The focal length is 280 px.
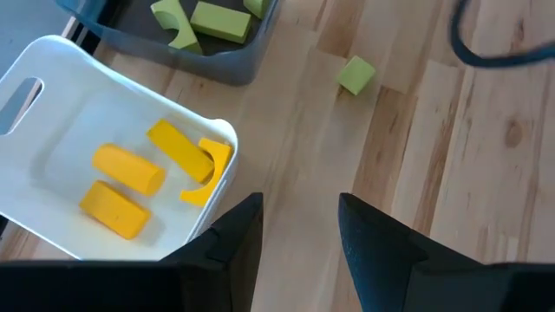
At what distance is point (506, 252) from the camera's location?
11.16 inches

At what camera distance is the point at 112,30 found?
0.264 metres

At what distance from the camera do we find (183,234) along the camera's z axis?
0.920ft

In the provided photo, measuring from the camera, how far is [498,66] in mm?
323

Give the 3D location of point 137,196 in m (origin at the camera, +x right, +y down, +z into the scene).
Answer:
(-0.145, 0.039, 0.286)

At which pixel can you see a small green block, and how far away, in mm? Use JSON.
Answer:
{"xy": [355, 74], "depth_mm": 300}

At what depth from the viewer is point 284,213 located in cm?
29.0

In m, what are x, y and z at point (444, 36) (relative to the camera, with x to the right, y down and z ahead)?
(0.196, -0.145, 0.330)

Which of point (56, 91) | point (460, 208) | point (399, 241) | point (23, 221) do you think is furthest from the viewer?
point (460, 208)

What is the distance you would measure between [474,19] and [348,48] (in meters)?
0.161

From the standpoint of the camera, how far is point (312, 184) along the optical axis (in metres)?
0.295

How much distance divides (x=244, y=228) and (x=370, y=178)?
9.67 inches

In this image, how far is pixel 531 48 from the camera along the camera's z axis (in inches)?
12.93

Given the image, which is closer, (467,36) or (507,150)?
(507,150)

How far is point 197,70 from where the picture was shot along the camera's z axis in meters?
0.295

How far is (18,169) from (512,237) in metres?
0.501

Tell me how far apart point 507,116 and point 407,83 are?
0.118 m

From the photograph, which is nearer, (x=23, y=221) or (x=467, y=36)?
(x=23, y=221)
